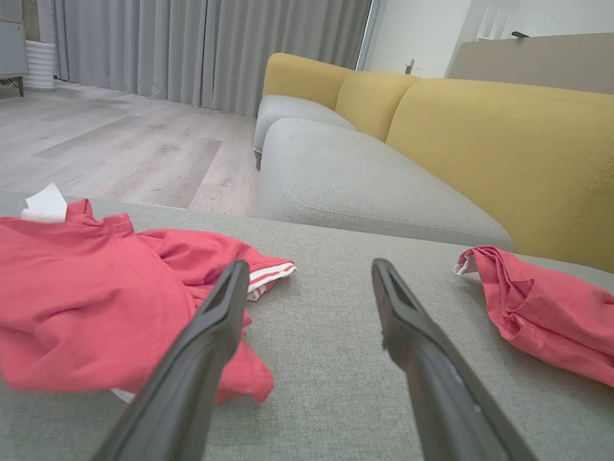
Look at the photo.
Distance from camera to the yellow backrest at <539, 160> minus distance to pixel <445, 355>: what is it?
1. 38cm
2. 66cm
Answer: 2. 66cm
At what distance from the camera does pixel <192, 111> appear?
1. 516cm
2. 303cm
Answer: 2. 303cm
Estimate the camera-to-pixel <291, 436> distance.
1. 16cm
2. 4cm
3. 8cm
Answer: 1. 16cm
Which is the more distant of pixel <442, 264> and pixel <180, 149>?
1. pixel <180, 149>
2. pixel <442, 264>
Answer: 1. pixel <180, 149>
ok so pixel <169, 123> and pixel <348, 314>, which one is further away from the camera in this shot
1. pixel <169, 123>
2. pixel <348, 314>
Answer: 1. pixel <169, 123>
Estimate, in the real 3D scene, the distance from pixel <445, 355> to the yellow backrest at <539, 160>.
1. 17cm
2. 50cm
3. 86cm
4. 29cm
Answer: 3. 86cm
